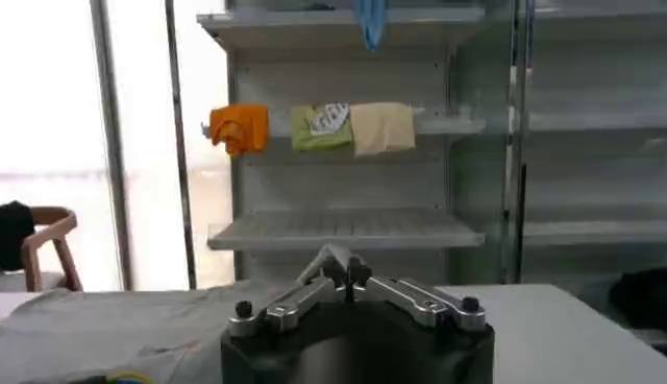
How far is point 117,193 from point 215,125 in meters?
1.027

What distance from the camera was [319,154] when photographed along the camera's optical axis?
145.6 centimetres

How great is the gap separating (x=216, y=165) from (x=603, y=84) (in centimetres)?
174.9

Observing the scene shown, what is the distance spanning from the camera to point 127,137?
5.675ft

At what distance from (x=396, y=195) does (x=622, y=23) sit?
0.949 m

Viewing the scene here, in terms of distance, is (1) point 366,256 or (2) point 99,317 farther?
(1) point 366,256

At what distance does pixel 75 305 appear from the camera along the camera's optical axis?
0.543 m

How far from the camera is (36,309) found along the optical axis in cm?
53.3

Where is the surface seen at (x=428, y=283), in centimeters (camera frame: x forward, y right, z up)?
(149.3, 39.6, -36.5)

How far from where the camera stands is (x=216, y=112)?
1.092 m

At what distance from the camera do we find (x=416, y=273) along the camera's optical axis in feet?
4.886

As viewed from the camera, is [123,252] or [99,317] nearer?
[99,317]

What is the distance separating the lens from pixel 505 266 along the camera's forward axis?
1.018 metres

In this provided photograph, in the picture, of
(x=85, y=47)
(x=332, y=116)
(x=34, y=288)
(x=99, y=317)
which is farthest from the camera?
(x=85, y=47)

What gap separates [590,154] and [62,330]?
5.822 feet

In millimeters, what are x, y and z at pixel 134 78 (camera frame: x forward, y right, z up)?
(1683, -997, 588)

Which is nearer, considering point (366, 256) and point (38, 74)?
point (366, 256)

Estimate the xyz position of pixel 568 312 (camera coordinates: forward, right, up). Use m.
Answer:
(0.488, 0.330, -0.162)

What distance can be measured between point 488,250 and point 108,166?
180.2cm

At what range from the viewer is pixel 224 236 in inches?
46.14

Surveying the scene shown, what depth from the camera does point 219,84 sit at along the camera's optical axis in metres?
1.636

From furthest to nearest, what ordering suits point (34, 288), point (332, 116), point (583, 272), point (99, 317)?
point (583, 272) > point (34, 288) > point (332, 116) > point (99, 317)

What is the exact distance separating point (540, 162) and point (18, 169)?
2574 millimetres
